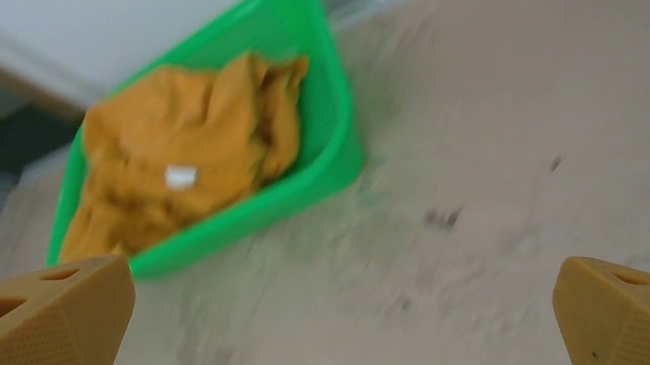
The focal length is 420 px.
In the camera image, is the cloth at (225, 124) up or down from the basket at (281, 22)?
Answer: down
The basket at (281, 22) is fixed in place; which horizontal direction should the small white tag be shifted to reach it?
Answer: right
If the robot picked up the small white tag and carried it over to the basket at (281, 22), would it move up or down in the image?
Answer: up
